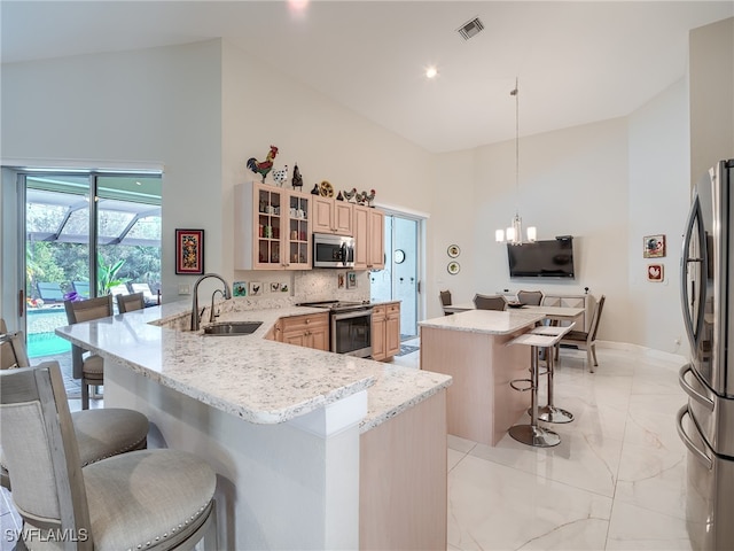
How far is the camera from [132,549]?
0.91 m

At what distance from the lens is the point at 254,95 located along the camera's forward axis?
4.03 metres

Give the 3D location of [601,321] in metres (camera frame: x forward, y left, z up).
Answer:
(6.08, -3.99, -0.79)

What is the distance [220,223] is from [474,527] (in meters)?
3.30

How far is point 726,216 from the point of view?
55.5 inches

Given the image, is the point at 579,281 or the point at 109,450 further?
the point at 579,281

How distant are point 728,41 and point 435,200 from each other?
15.2ft

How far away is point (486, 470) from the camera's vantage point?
243 cm

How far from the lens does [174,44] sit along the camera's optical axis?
145 inches

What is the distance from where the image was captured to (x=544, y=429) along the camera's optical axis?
2.97 m

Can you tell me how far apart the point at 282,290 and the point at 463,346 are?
2.39 m

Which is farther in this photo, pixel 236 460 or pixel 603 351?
pixel 603 351

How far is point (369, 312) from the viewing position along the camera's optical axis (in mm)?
4730

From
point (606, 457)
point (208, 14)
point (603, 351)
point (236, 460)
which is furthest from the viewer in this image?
point (603, 351)

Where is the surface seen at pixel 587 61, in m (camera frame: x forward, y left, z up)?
(4.25, -2.62, 2.54)

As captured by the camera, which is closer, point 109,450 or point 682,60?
point 109,450

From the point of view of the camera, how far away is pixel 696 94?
3719mm

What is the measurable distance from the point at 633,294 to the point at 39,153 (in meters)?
7.97

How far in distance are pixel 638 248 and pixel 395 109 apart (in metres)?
4.42

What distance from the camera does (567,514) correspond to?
1972mm

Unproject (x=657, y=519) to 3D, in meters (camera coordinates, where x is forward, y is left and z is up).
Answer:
(1.93, -1.57, -1.31)

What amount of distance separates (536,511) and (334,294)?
11.9ft

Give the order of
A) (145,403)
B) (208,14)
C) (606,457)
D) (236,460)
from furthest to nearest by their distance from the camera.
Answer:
(208,14), (606,457), (145,403), (236,460)
